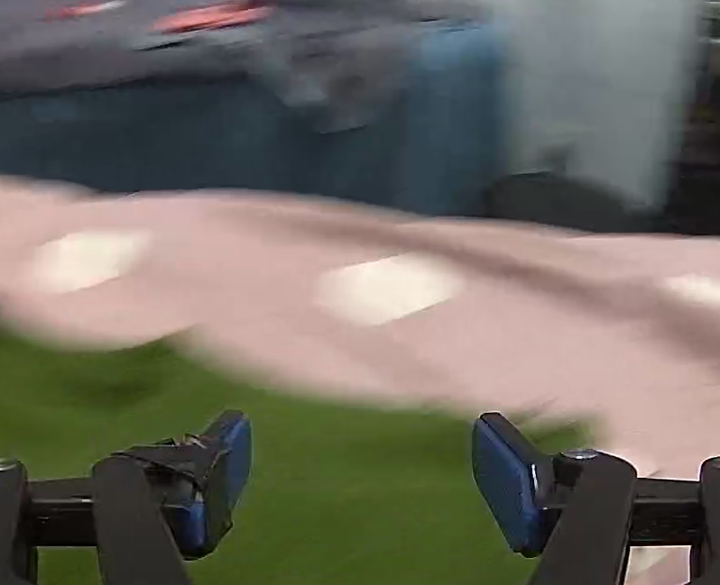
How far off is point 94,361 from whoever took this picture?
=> approximately 30.4 centimeters
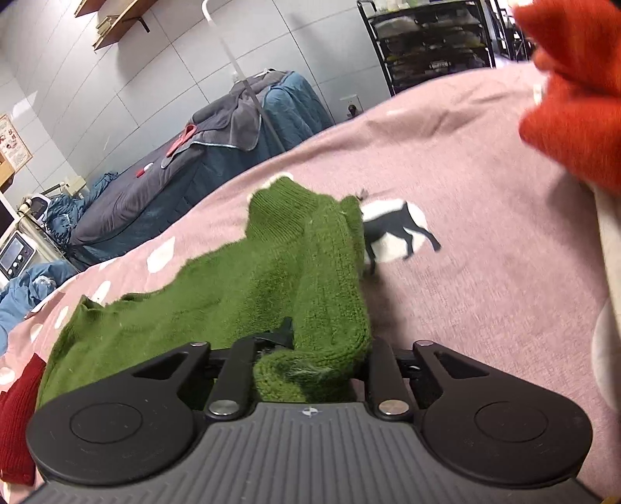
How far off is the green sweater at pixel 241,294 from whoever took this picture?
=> approximately 15.7 centimeters
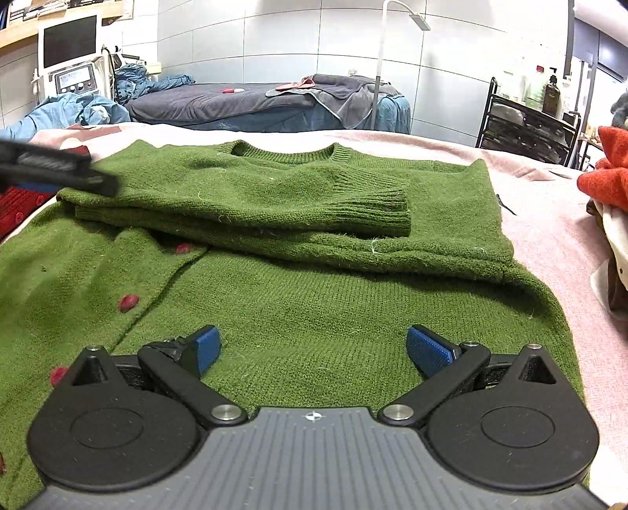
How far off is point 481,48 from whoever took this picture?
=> approximately 92.9 centimeters
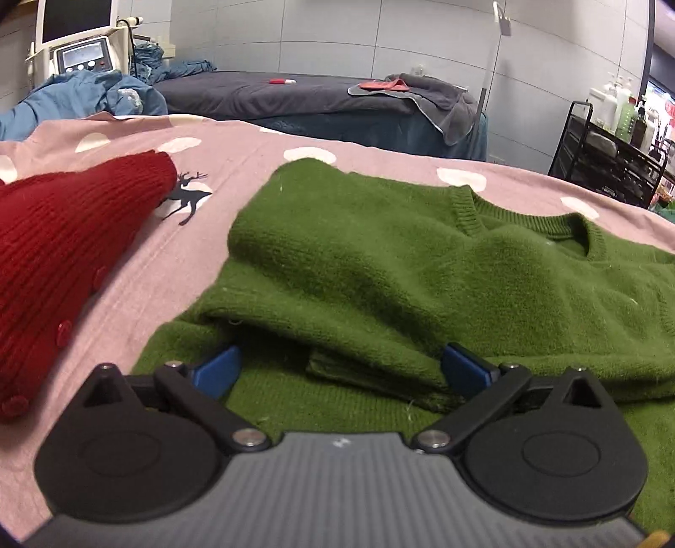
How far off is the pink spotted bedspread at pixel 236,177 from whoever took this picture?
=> approximately 31.2 centimeters
